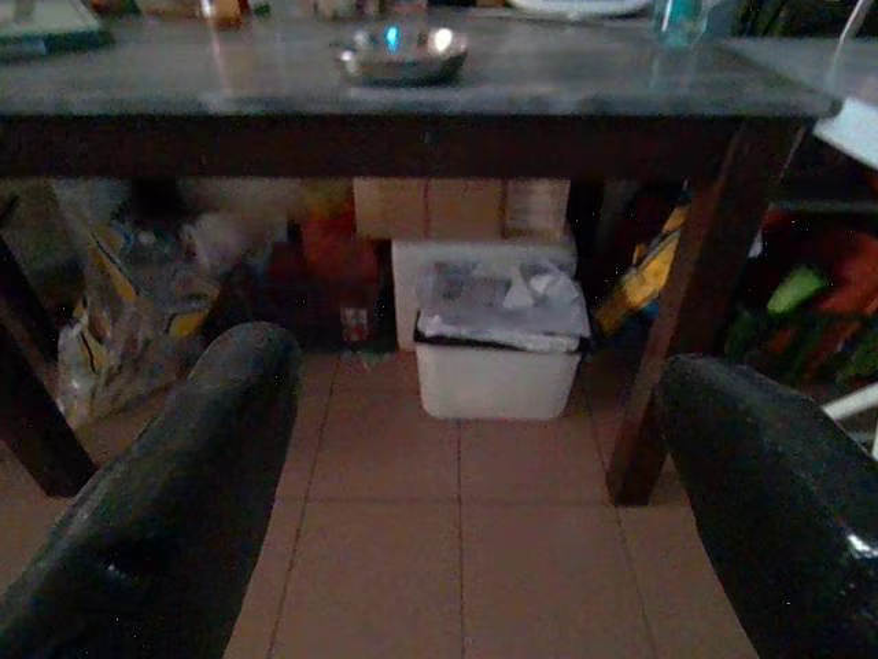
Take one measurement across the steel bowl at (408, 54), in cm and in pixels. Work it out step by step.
Real span: about 12.7 cm
Opposite edges: (338, 52), (465, 57)
Apparent span = sqrt((465 - 338)^2 + (57 - 52)^2) = 127 px
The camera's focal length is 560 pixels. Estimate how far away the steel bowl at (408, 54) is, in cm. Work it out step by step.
Depth = focal length * real span / apparent span = 560 * 12.7 / 127 = 56.0 cm
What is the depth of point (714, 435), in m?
0.085
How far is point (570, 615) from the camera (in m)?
0.825
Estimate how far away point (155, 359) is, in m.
1.119
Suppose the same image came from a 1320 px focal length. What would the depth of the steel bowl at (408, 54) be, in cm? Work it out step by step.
Depth = focal length * real span / apparent span = 1320 * 12.7 / 127 = 132.0 cm
